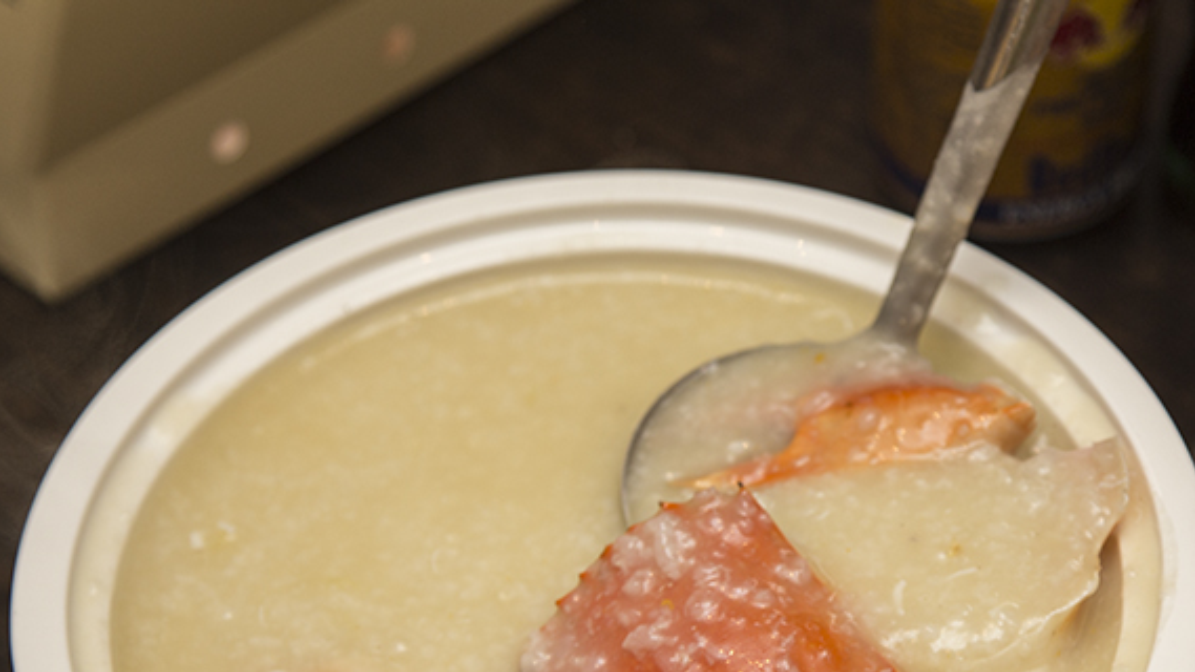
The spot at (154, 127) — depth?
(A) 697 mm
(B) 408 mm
A

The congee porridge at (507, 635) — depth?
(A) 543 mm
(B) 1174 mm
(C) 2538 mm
A

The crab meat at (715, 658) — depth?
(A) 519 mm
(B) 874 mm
A

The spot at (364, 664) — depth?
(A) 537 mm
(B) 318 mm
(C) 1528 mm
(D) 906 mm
A

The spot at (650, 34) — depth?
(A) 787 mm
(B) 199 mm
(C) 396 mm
A

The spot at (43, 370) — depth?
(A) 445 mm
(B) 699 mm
B

